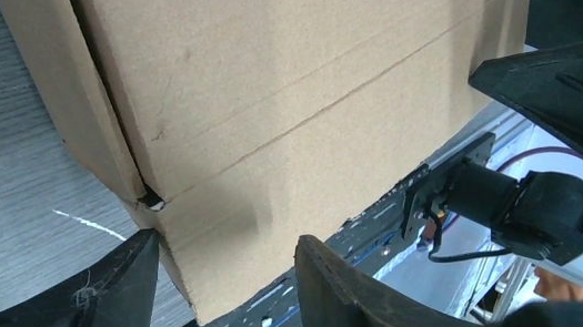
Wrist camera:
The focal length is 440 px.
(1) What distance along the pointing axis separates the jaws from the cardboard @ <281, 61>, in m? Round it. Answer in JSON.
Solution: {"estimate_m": 0.03}
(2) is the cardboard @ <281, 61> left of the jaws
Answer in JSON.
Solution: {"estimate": false}
